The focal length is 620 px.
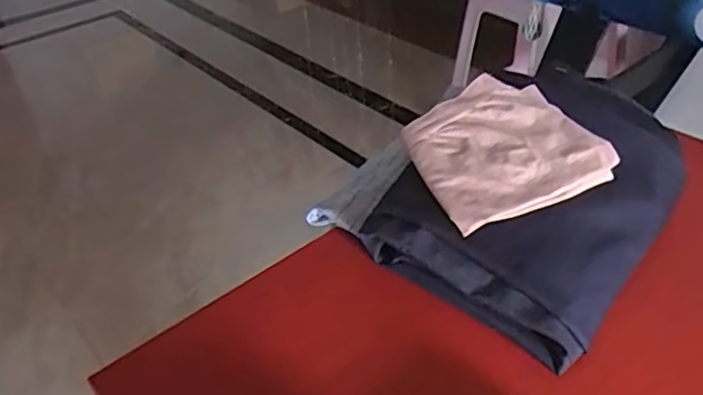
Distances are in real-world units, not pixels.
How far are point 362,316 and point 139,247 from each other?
1.002 m

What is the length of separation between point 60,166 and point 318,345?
173.2 cm

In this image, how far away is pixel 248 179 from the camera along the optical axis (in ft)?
5.500

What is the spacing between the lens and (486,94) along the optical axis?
633 millimetres

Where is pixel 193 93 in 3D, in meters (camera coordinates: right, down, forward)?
(-0.522, -0.343, 2.044)

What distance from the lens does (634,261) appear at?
22.06 inches

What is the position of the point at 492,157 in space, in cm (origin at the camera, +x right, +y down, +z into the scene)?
(13.4, -3.8, 58.7)

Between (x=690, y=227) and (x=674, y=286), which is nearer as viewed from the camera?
(x=674, y=286)

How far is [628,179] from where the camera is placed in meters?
0.596

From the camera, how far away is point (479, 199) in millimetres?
561

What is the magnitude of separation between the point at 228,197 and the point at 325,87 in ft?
2.528

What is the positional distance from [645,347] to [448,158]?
235 millimetres

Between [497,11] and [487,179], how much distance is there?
1.013m

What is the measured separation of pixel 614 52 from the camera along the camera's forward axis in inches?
59.91

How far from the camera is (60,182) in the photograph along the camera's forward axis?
6.405 ft

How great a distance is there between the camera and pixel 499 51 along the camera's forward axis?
1530 millimetres

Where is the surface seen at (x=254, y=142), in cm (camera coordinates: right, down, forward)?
(-27.4, -15.5, 175.6)

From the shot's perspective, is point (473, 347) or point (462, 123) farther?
point (462, 123)

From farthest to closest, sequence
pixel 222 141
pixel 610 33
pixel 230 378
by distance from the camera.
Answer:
1. pixel 222 141
2. pixel 610 33
3. pixel 230 378

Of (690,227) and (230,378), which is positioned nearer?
(230,378)

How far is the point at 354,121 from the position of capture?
2.234 meters

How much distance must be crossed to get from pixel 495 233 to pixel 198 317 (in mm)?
279

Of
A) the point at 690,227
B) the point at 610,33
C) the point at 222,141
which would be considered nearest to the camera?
the point at 690,227
